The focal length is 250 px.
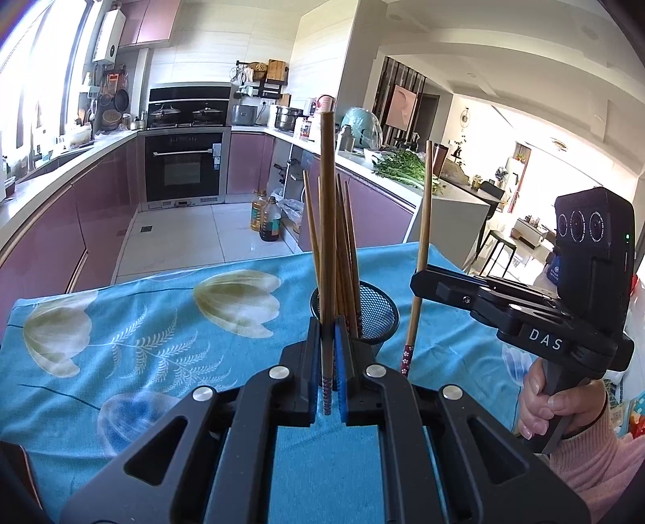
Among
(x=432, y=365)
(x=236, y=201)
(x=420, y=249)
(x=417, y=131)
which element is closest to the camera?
(x=420, y=249)

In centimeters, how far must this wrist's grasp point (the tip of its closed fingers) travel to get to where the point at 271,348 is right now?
18.7

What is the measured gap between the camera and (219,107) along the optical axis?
2.05 metres

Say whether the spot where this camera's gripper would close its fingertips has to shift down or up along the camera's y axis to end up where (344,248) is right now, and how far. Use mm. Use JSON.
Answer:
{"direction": "up", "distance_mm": 48}

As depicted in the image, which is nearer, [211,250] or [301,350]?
[301,350]

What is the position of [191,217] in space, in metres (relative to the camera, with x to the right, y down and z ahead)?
(-1.229, -0.394, 2.019)

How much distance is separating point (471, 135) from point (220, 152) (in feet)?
15.72

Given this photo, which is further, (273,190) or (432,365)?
(273,190)

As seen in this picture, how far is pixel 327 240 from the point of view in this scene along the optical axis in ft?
0.38

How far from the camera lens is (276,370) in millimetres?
79

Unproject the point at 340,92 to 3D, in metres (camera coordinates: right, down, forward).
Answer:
(0.119, -1.298, 1.596)

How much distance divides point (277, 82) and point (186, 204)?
67.88 inches

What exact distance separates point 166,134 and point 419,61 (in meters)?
3.66

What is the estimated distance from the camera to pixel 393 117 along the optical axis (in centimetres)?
338.3

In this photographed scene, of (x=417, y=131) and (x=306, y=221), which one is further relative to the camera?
(x=417, y=131)

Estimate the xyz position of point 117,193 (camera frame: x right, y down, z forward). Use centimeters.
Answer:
(-148.2, -48.0, 126.1)

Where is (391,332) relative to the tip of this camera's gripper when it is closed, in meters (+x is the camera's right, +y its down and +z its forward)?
(0.062, 0.032, 0.088)

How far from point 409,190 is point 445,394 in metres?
0.84

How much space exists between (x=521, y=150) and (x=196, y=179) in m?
6.92

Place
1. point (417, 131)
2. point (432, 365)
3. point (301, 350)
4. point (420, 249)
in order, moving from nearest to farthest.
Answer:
1. point (301, 350)
2. point (420, 249)
3. point (432, 365)
4. point (417, 131)

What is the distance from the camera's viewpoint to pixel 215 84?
1939 mm

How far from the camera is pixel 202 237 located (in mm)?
1813

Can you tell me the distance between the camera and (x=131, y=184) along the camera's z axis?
5.351 feet

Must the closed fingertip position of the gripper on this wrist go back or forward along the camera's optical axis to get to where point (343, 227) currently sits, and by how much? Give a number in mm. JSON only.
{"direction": "forward", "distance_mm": 126}

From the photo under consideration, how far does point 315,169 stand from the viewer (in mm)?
1405

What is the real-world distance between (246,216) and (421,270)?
226.3 centimetres

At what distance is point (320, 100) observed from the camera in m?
1.60
